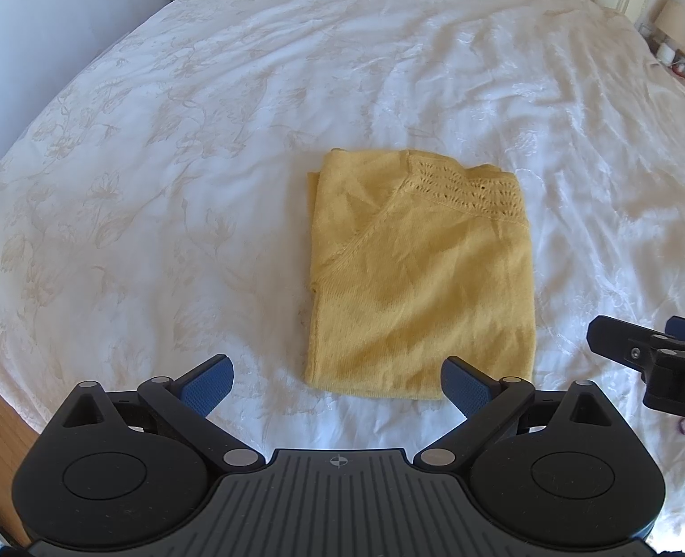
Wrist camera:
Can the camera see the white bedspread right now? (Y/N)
Y.
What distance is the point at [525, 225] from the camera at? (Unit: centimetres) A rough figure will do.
28 cm.
